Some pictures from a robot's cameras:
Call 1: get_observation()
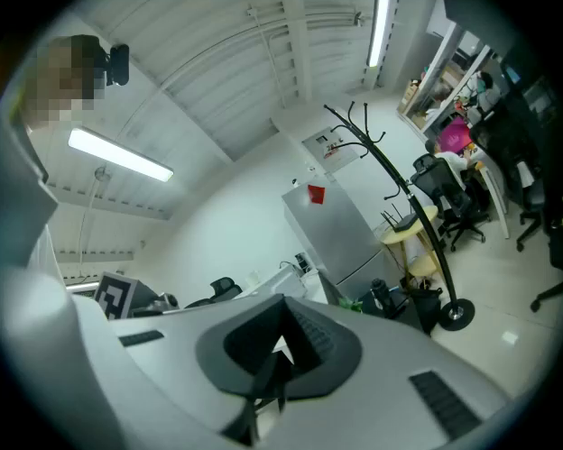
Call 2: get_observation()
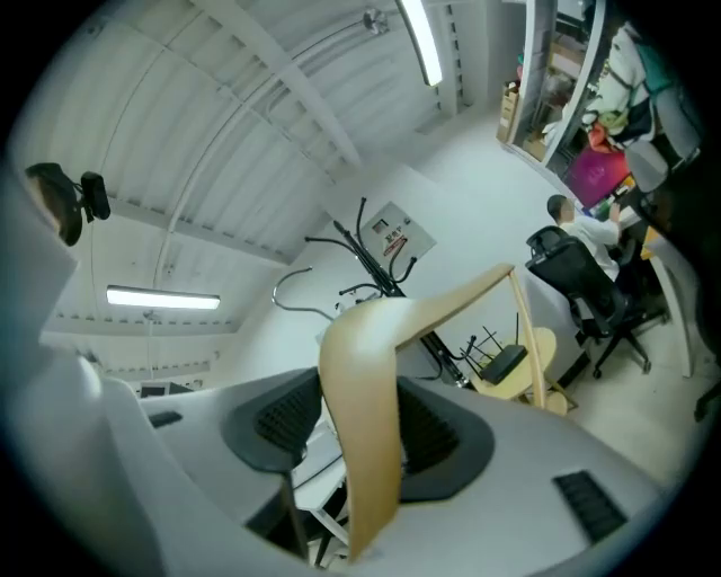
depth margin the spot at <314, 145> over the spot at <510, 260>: 0.35 metres
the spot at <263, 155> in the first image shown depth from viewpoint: 1.87 metres
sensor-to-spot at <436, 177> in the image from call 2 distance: 1.47 metres
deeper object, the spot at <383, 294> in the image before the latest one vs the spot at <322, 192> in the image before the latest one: the spot at <322, 192> in the image before the latest one
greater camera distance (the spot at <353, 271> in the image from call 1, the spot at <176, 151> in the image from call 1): the spot at <176, 151> in the image from call 1
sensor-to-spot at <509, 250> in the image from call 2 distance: 1.02 metres
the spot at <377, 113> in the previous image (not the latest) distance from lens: 1.59 metres
